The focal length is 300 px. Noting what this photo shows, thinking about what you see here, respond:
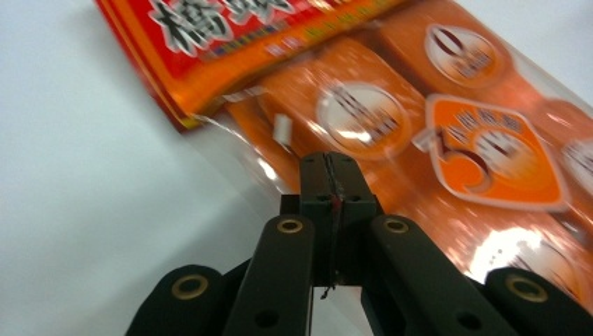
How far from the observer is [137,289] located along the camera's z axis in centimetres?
10.3

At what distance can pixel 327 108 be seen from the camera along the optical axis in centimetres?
11.5

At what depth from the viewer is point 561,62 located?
0.612 feet

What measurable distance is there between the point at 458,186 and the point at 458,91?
4.8cm

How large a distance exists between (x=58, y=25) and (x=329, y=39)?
0.430ft

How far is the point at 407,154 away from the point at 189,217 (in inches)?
3.30

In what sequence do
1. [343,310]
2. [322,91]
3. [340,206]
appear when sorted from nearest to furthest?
[340,206], [343,310], [322,91]

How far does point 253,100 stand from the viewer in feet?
0.398

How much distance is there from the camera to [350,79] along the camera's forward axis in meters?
0.125

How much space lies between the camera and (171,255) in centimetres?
10.9

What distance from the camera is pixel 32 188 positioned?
4.41 inches

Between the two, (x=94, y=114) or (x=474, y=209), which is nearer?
(x=474, y=209)

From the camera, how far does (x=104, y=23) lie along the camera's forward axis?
15.1 centimetres

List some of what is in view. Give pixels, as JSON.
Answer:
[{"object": "orange clear-windowed snack bag", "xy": [446, 139]}]

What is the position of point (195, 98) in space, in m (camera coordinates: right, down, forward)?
(-0.042, -0.029, 0.126)

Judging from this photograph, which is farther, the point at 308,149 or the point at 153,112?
the point at 153,112

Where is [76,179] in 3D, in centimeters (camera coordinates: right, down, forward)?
(-8.5, 0.4, 11.6)

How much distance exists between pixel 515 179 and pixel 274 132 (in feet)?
0.283
